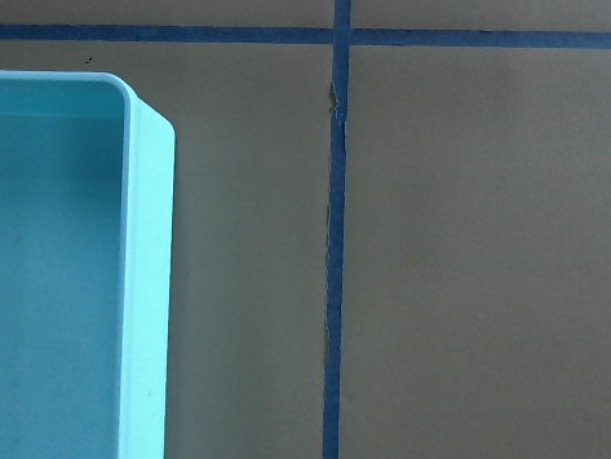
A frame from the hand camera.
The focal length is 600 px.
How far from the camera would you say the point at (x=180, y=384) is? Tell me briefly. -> Roughly 15.5 inches.
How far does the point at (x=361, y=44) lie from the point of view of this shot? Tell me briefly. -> Approximately 14.7 inches.
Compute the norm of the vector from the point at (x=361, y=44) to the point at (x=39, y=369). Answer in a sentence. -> It's about 11.6 inches.
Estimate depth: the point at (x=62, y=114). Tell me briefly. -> Somewhere near 15.0 inches.
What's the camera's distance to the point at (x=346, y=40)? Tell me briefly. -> Around 14.7 inches.
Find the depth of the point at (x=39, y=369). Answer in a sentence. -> That's 15.6 inches.
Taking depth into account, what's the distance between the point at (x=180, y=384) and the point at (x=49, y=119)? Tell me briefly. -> Looks like 7.5 inches.
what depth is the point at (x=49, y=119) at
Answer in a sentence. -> The point at (x=49, y=119) sits about 15.1 inches away.
